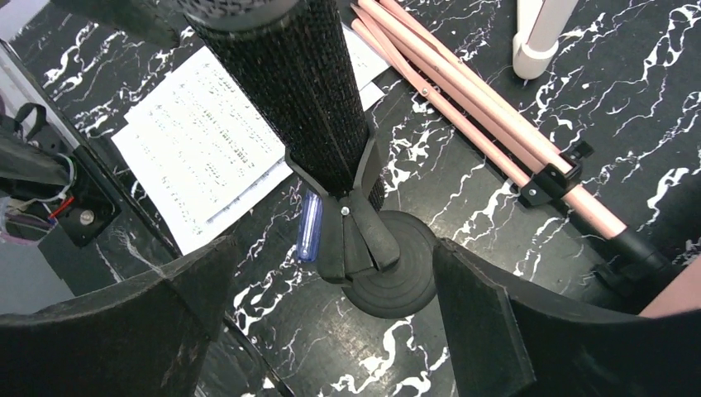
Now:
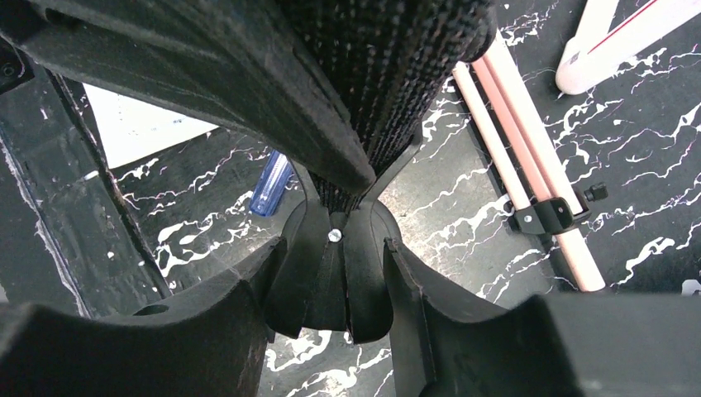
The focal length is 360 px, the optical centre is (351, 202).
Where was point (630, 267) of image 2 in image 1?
[653, 205]
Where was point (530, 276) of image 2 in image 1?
[558, 243]
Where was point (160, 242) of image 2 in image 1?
[236, 307]
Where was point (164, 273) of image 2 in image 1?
[245, 332]
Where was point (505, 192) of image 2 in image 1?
[506, 177]
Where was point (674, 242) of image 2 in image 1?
[687, 169]
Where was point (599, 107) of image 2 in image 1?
[564, 79]
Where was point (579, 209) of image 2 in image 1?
[569, 167]
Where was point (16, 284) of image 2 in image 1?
hidden
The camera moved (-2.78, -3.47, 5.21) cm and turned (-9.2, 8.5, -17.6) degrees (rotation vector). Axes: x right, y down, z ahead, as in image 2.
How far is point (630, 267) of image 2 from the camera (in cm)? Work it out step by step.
Match in image 1: (653, 205)
Lens distortion: small
Without the rotation = (653, 205) rotated by (9.2, -8.5, 17.6) degrees = (566, 225)
Parallax in x = 566 − 630 = -64 px
Pixels from centre = 566 − 351 = 215 px
Depth = (focal length × move right − pixels from centre × move ahead) ÷ parallax = (360 × (-2.78) − 215 × 5.21) ÷ (-64) = (-1000.8 − 1120.15) ÷ (-64) = -2120.95 ÷ (-64) = 33.1 cm
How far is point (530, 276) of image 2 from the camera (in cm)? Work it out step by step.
Match in image 1: (558, 243)
Lens distortion: small
Without the rotation = (558, 243) rotated by (9.2, -8.5, 17.6) degrees = (479, 233)
Parallax in x = 479 − 530 = -51 px
Pixels from centre = 479 − 351 = 128 px
Depth = (focal length × move right − pixels from centre × move ahead) ÷ parallax = (360 × (-2.78) − 128 × 5.21) ÷ (-51) = (-1000.8 − 666.88) ÷ (-51) = -1667.68 ÷ (-51) = 32.7 cm
